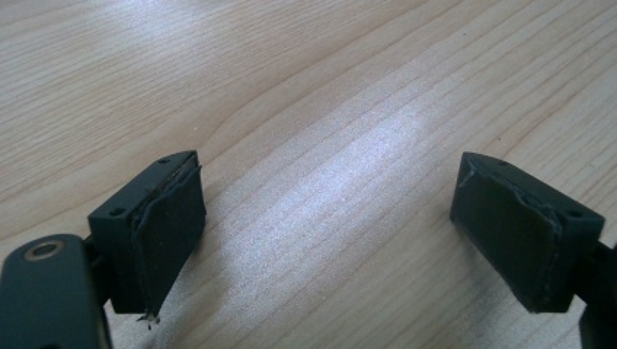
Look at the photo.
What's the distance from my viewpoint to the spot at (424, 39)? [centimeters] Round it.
14 centimeters

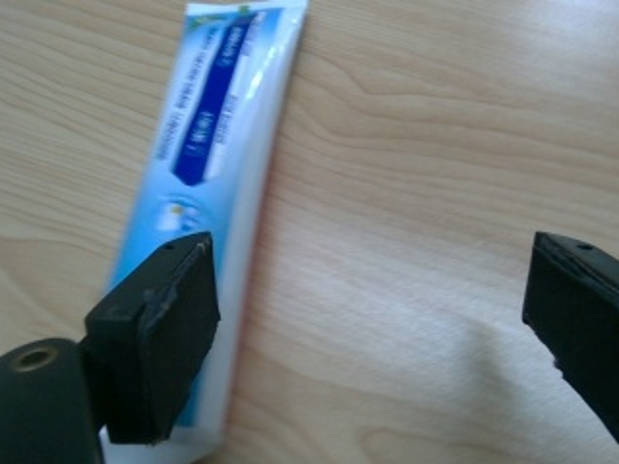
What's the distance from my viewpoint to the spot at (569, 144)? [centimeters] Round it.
15 centimeters

